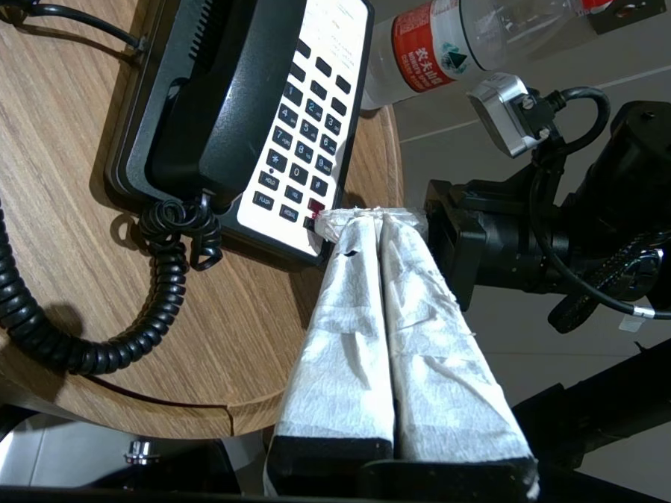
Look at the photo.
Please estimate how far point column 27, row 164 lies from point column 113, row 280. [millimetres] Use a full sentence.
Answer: The straight-line distance between point column 27, row 164 and point column 113, row 280 is 67 mm.
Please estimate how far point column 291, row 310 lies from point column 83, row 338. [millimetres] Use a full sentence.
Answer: The straight-line distance between point column 291, row 310 and point column 83, row 338 is 156 mm.
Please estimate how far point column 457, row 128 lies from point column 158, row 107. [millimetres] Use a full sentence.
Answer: The straight-line distance between point column 457, row 128 and point column 158, row 107 is 1004 mm.
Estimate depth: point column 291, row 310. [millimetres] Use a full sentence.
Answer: Along the camera's viewing axis, point column 291, row 310 is 356 mm out.
